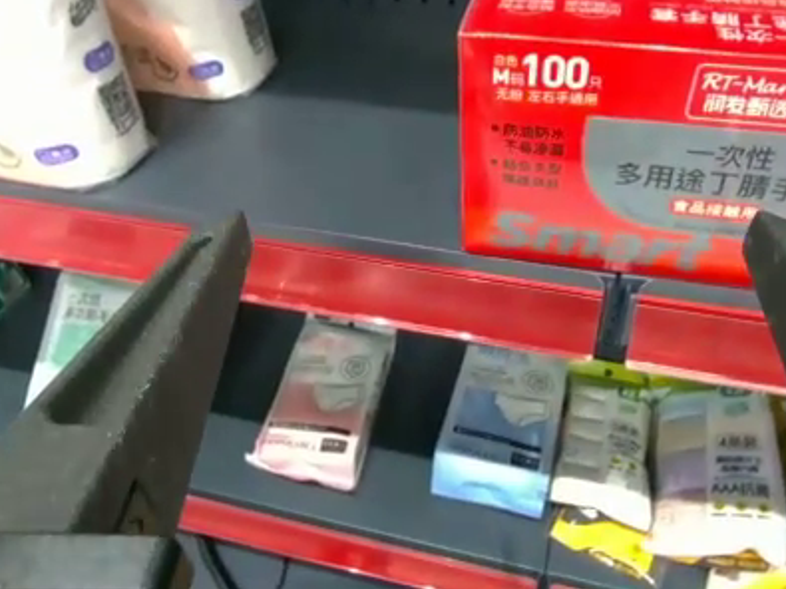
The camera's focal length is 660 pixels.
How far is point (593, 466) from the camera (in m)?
0.66
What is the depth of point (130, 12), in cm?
42.7
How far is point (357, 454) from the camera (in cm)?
69.4
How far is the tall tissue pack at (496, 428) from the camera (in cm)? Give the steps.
Real size ≈ 11.4 cm
Edge pixels: (447, 418), (554, 440)
Apparent size = √((554 − 447)² + (440 − 418)²) = 109 px
Distance = focal length × real size / apparent size = 660 × 11.4 / 109 = 69.0 cm
